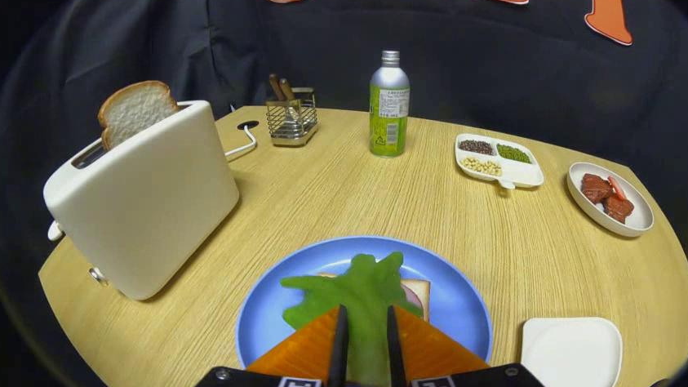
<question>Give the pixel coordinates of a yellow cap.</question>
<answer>There isn't a yellow cap in this view.</answer>
<question>Can you tell how far the round blue plate at (271, 304) is from the camera? (Unit: centimetres)</question>
<answer>I'd say 20.4 centimeters.</answer>
<question>Is a light wooden table in the frame?</question>
<answer>yes</answer>
<question>Where in the image do you see the cream-coloured toaster, and how far from the camera (in centimetres)?</question>
<answer>(153, 199), 20.7 centimeters</answer>
